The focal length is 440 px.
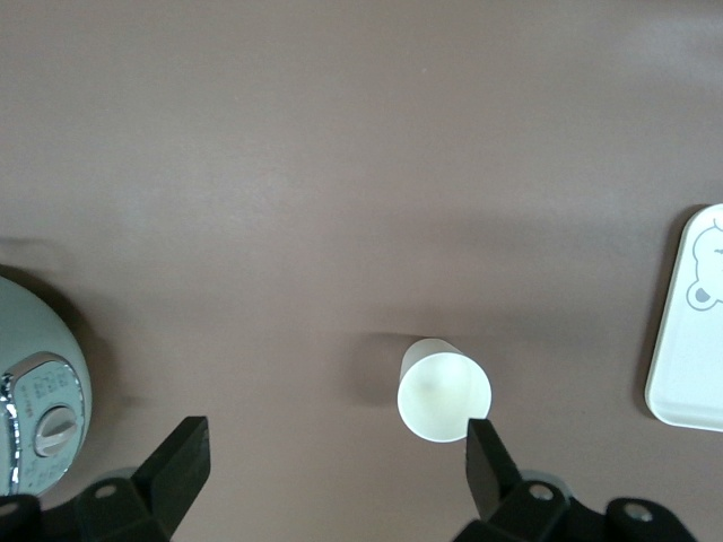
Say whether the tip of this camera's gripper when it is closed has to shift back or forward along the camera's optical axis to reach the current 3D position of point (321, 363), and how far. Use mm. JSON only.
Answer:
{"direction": "forward", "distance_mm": 277}

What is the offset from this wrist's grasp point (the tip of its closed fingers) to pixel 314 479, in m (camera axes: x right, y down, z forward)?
(-0.043, 0.152, 0.295)

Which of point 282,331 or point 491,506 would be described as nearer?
point 491,506

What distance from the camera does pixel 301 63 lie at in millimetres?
402

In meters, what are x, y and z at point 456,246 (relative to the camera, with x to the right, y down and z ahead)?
(0.089, -0.028, 0.424)

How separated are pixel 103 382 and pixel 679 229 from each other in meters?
0.594

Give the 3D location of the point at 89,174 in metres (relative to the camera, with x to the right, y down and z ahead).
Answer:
(-0.265, -0.098, 0.418)

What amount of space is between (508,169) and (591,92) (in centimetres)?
10.3

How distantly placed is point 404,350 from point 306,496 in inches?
7.48

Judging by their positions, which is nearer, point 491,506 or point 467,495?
point 491,506

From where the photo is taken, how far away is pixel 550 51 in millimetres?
399

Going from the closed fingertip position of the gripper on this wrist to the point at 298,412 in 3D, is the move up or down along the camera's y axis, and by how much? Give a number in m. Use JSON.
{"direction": "down", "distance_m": 0.078}

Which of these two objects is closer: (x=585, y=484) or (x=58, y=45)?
(x=58, y=45)

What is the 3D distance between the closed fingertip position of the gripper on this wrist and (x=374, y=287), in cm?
27.2

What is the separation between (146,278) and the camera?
1.415 ft

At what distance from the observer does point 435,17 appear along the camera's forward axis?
1.298ft

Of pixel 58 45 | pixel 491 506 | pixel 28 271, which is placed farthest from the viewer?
pixel 28 271

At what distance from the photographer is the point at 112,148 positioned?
415mm

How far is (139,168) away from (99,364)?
0.664ft

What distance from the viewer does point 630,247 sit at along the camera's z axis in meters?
0.422

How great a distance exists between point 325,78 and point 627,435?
466 millimetres

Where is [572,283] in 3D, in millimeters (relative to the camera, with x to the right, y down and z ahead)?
(203, 8, 428)

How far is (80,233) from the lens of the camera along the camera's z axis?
426 millimetres

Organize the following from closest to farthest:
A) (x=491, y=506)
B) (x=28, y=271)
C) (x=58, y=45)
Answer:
(x=491, y=506) < (x=58, y=45) < (x=28, y=271)

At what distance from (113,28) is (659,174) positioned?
528 millimetres

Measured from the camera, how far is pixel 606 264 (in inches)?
16.73

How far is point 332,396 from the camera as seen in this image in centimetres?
44.6
